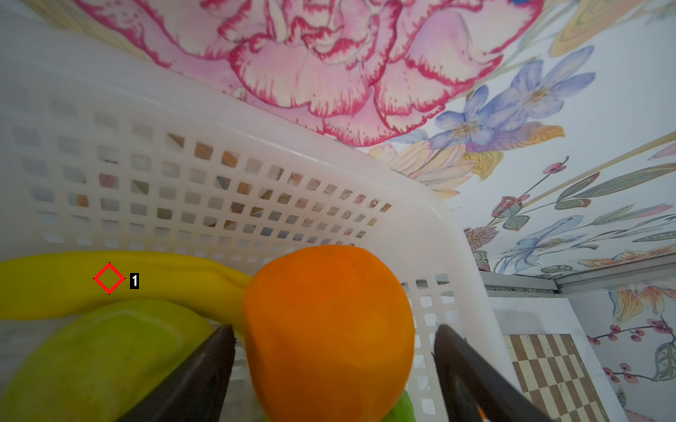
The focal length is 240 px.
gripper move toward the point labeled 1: left: 9.6 cm, up: 1.6 cm, forward: 1.7 cm
